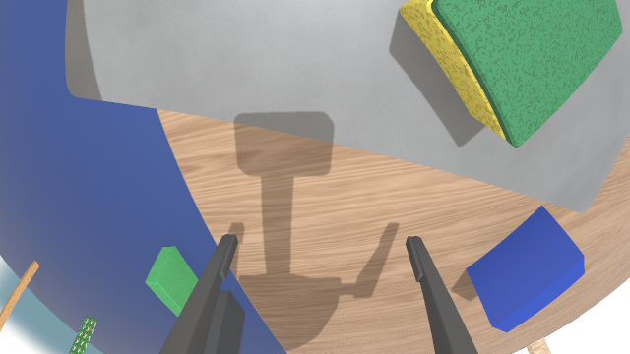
Prompt: How much farther from the viewer is point (x=192, y=268) than point (x=105, y=108)?
1: 29 cm
2: 19 cm
3: 45 cm
Response: 3

Prompt: Can you tell how far the sponge at (x=515, y=54) is from the camera?
1: 5 cm
2: 11 cm
Response: 1

Prompt: Estimate the distance from the camera to the block at (x=526, y=270).
1: 12 cm
2: 51 cm
3: 25 cm
Response: 1

Prompt: How far off is point (x=525, y=266) from whoever took this picture?
1: 6 cm
2: 8 cm
3: 18 cm
4: 12 cm
Response: 4

Prompt: Estimate the distance from the camera to point (x=381, y=327).
1: 20 cm
2: 31 cm
Response: 1

